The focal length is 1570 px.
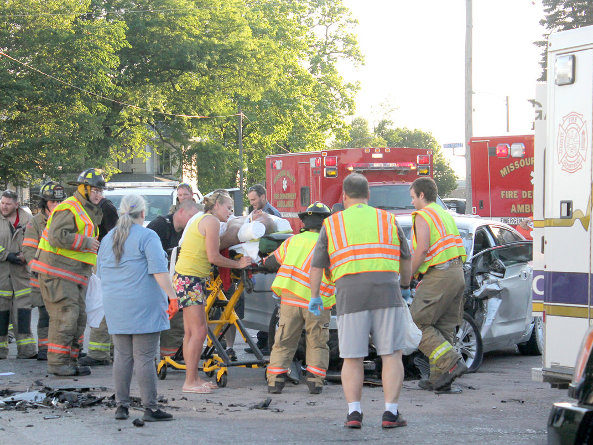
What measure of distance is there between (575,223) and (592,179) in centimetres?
38

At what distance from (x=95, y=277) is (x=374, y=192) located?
1470cm

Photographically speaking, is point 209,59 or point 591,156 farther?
point 209,59

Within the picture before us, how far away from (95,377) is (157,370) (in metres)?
0.63

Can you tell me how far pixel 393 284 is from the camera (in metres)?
11.4

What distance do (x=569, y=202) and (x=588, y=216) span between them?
1.07 ft

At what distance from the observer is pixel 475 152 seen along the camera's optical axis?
3009 centimetres

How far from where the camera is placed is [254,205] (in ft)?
72.1

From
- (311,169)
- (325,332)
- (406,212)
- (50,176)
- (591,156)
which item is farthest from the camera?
(50,176)

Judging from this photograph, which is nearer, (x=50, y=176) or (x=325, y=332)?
(x=325, y=332)

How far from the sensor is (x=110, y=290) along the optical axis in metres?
11.9

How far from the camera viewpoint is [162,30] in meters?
75.0

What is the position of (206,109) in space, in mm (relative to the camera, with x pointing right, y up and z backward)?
(-4509, 5647, -78937)

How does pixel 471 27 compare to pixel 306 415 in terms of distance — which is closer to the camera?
pixel 306 415

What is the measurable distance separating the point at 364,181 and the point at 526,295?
6669mm

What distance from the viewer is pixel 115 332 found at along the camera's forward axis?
11769mm

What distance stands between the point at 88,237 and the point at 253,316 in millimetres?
2554

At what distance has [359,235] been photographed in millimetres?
11329

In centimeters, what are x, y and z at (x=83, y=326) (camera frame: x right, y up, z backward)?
(-228, -111, -1682)

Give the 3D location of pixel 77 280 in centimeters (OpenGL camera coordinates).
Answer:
(-223, -60, -1603)

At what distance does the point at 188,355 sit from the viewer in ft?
46.5

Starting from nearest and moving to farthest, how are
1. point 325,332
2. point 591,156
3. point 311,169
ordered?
point 591,156
point 325,332
point 311,169

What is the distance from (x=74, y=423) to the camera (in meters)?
11.8
